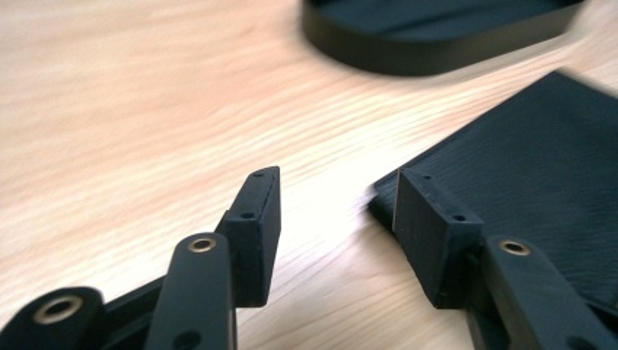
the flat black wallet at (532, 181) z-depth	168 millimeters.
direct distance the flat black wallet at (532, 181)–pixel (602, 229)	35 millimeters.
pixel (363, 126) observed depth	196 millimeters.
